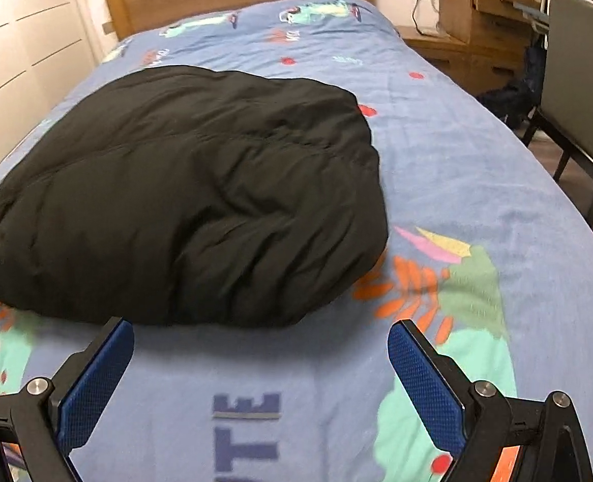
distant one of the spot at (3, 263), the spot at (396, 193):
the spot at (396, 193)
viewer distance to the spot at (49, 454):
3.7 cm
dist the spot at (466, 138) to the spot at (3, 263):
70.8 cm
closer: the spot at (256, 99) or the spot at (91, 13):
the spot at (256, 99)
